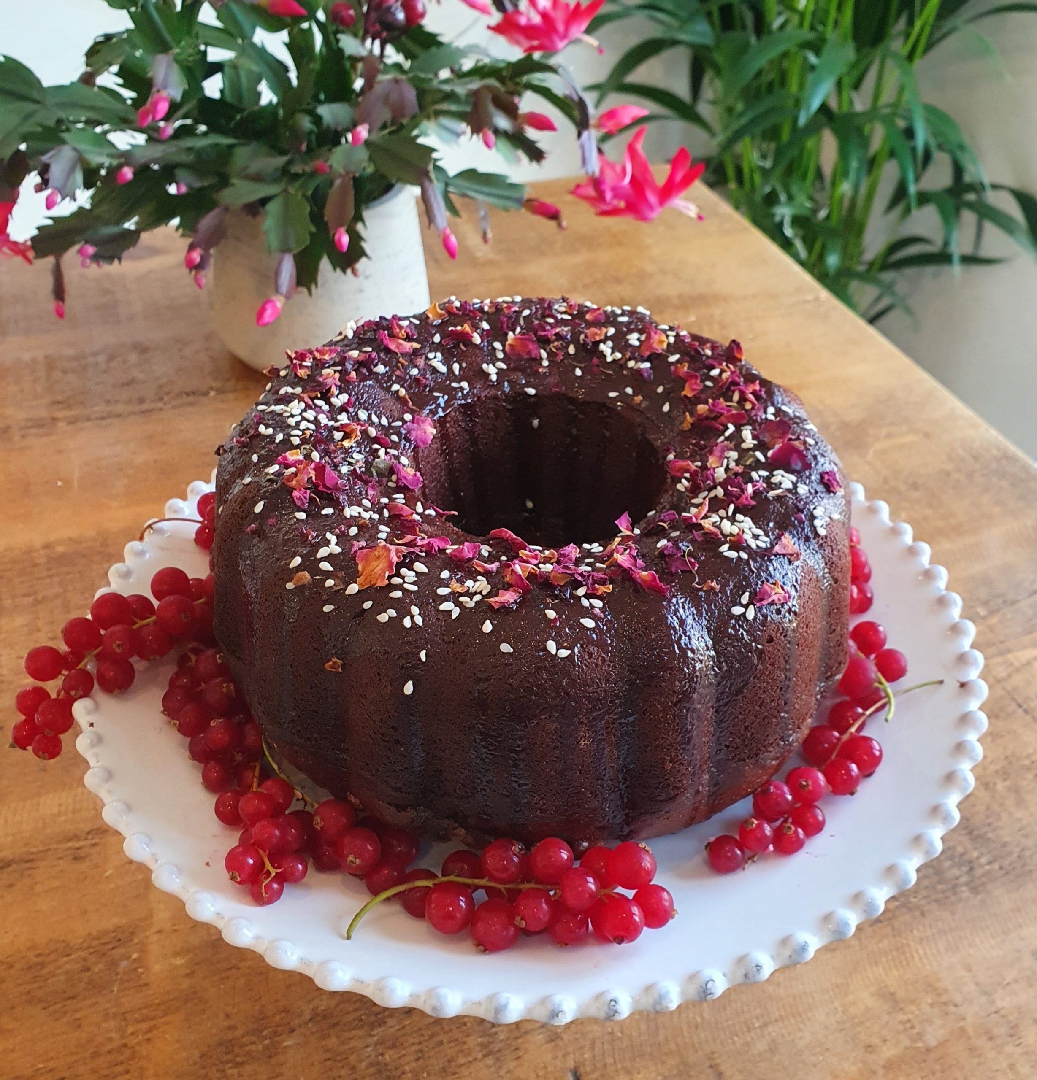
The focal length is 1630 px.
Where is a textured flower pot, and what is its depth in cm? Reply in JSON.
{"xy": [332, 292], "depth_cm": 82.9}
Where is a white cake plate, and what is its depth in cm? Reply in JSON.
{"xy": [535, 967], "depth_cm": 54.1}
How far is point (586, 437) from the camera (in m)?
0.688
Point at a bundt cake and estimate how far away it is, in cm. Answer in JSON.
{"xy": [528, 569], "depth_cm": 57.0}
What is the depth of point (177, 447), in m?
0.840
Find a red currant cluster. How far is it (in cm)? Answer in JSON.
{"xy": [825, 742], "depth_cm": 61.6}
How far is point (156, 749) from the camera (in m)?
0.602
